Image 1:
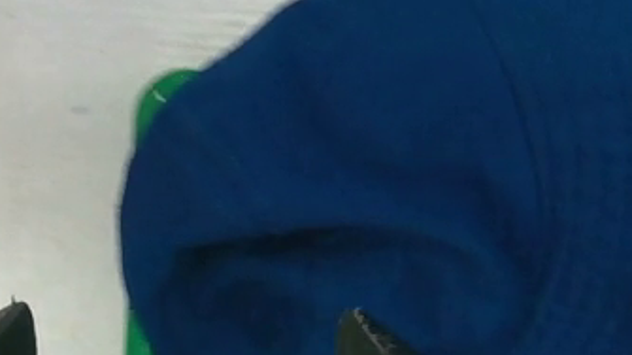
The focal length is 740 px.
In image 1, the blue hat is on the right.
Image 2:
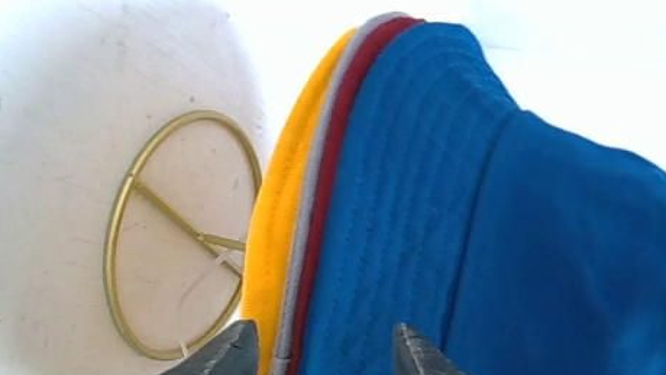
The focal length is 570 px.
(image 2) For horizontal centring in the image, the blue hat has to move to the left.
